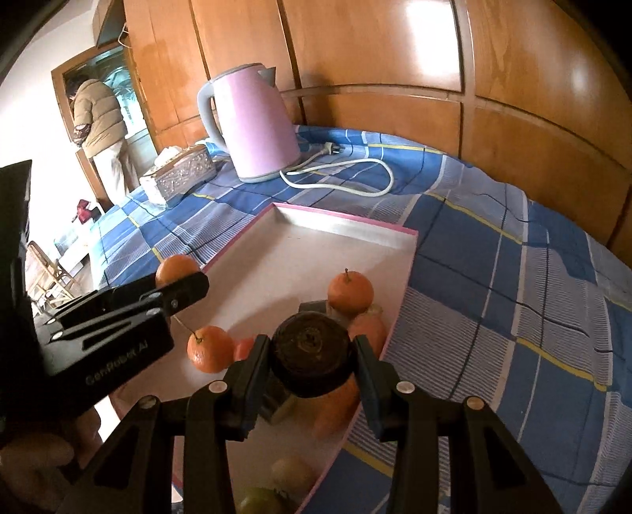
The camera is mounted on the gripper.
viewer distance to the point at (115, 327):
76 mm
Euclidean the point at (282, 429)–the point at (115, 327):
129 mm
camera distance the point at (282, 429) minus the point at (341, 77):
-233 mm
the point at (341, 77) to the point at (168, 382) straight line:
584 mm
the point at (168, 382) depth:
179 mm
